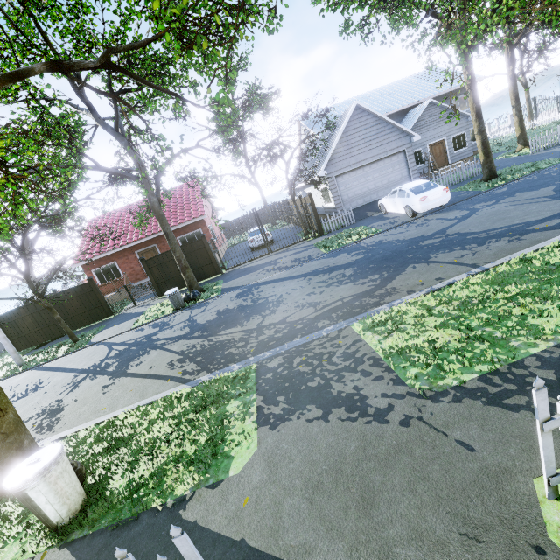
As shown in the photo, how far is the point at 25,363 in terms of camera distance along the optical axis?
543 inches

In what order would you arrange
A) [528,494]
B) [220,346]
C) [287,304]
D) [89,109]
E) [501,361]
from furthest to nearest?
[89,109], [287,304], [220,346], [501,361], [528,494]

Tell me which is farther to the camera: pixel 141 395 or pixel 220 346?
pixel 220 346

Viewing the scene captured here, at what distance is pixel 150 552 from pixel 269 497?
142 centimetres

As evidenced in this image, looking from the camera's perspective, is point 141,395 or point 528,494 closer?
point 528,494

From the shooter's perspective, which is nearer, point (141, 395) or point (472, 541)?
point (472, 541)

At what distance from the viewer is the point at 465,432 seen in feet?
10.2

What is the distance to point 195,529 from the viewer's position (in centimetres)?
316

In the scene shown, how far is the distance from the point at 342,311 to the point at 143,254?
19228mm

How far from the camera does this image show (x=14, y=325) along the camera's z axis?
16.4 meters

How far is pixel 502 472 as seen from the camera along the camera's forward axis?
2.63 m

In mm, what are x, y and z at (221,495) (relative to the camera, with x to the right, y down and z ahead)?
(-714, 2648, 3438)

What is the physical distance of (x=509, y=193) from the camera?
459 inches

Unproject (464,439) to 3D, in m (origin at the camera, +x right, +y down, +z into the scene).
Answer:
(1.99, 1.73, 3.03)

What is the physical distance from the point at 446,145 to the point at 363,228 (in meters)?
15.4

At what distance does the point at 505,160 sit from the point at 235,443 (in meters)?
23.7

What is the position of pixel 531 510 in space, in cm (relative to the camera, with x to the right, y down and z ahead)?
(207, 190, 231)

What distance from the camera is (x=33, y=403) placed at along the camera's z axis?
879 cm

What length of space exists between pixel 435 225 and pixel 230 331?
355 inches

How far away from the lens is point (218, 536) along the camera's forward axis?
9.86 feet

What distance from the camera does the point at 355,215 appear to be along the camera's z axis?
18016 mm

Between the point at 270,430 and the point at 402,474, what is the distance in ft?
6.21

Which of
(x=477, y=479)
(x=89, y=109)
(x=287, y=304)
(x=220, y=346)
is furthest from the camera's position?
(x=89, y=109)
